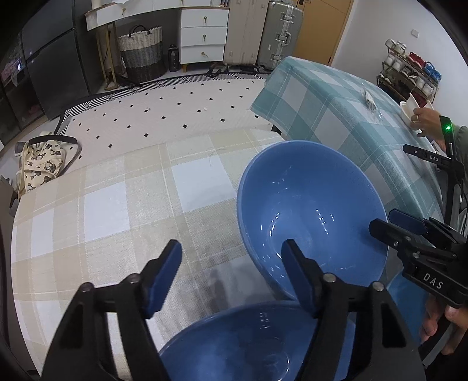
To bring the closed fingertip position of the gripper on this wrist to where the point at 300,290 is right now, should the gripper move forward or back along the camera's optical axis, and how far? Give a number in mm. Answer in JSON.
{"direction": "back", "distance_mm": 53}

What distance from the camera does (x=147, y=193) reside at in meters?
0.22

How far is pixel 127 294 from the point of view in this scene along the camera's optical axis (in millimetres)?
59

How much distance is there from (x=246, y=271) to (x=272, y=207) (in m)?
0.08

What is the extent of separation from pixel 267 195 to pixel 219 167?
0.10 metres

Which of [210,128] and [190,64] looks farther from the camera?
[190,64]

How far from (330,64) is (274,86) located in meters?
2.52

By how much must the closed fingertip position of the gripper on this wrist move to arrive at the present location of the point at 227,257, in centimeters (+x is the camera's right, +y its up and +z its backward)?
(-0.5, -3.6, -6.6)

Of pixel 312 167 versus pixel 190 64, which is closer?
pixel 312 167

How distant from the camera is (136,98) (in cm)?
92.7

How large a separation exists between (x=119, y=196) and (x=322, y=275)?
9.79 inches

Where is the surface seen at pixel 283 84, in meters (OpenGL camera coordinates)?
(0.137, 0.294, -0.403)

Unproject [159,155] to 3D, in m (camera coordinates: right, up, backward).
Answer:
(-0.112, 0.060, -0.257)

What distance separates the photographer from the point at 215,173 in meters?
0.25

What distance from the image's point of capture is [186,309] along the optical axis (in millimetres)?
160

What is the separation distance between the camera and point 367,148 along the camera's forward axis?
0.799 feet

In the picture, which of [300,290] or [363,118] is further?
[363,118]

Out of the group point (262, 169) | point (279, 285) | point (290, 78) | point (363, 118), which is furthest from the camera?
point (290, 78)

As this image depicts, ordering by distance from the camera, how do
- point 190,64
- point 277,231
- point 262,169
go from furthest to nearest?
point 190,64, point 277,231, point 262,169

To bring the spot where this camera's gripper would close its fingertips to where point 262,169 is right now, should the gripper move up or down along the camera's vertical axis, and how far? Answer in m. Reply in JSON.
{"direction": "up", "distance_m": 0.058}

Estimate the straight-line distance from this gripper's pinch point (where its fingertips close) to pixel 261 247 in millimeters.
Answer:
54

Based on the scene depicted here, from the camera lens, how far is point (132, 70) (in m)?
0.96

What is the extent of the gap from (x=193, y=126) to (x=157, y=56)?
2.641ft

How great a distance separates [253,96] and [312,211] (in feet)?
3.51

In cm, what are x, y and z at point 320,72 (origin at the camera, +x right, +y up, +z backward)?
(24.4, 33.9, -37.1)

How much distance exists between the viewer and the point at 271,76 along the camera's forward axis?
16.72 inches

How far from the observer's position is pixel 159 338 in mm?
136
